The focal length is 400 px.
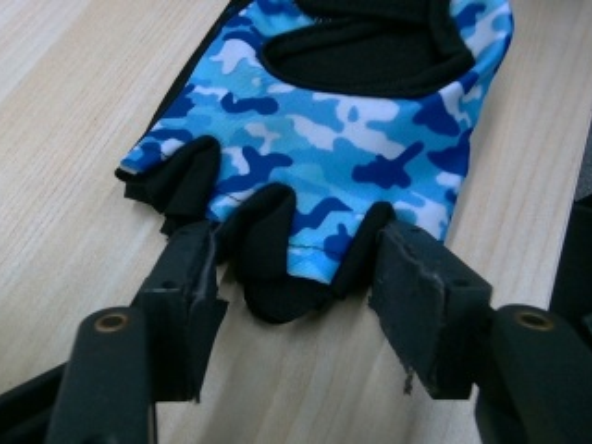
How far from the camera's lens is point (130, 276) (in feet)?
0.37

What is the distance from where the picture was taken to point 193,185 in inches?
3.58

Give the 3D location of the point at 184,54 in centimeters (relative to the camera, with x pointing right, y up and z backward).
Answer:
(-4.3, 6.4, -14.9)

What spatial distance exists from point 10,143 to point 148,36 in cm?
6.6

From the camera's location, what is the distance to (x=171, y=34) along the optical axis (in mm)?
154

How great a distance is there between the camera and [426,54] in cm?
10.6

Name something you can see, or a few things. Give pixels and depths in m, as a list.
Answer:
- glove (335, 130): 0.089 m

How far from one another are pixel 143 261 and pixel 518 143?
122 mm

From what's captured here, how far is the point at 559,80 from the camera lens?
0.14 meters

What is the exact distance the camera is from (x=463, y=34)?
0.10 meters

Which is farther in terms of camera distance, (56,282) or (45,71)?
(45,71)

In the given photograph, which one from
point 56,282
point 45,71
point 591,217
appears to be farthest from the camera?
point 591,217

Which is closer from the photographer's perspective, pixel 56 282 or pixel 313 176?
pixel 313 176

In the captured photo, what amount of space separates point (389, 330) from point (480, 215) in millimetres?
55

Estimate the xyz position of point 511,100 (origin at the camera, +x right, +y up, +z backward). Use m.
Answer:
(0.071, 0.040, -0.139)

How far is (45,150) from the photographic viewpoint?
0.13 meters

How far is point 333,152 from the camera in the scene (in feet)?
0.29

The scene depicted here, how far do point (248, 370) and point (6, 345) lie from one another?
69mm
